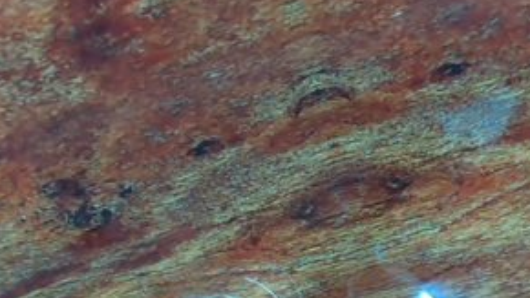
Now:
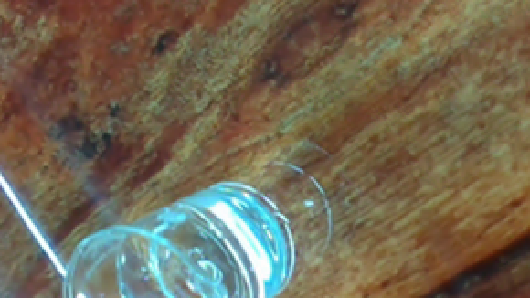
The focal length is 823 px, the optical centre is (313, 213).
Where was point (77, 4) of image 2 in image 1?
[125, 80]
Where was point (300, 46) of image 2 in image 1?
[342, 200]
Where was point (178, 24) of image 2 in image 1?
[226, 137]
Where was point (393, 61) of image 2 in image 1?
[425, 244]
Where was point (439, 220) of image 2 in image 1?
out of view
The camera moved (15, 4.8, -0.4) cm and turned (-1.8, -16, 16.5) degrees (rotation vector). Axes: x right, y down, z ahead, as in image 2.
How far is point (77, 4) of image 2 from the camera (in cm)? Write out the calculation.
In image 1: (125, 80)
Lens distortion: small
Corrected for the turn = (125, 80) rotated by (1.8, 16, -16.5) degrees = (322, 83)
Disparity in x = 322 - 77 = 245 px
Pixels from centre = 322 - 313 = 9 px
Depth = (focal length * move right - pixels from centre * move ahead) / disparity = (823 * 15 - 9 * (-0.4)) / 245 = (12345 - (-3.6)) / 245 = 12348.6 / 245 = 50.4 cm
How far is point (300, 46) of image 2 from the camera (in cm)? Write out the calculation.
In image 1: (342, 200)
Lens distortion: small
Corrected for the turn = (342, 200) rotated by (1.8, 16, -16.5) degrees = (568, 131)
Disparity in x = 568 - 300 = 268 px
Pixels from centre = 568 - 313 = 255 px
Depth = (focal length * move right - pixels from centre * move ahead) / disparity = (823 * 15 - 255 * (-0.4)) / 268 = (12345 - (-102)) / 268 = 12447 / 268 = 46.4 cm
